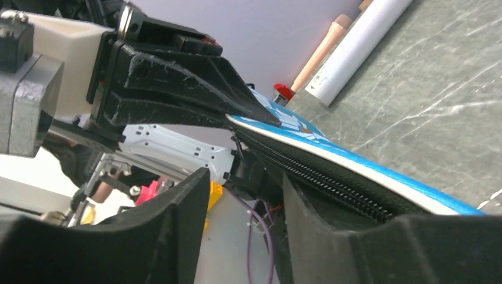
How far is the fingertip position from the black zipper track? In centimetres, please. Number only. Answer: 6.0
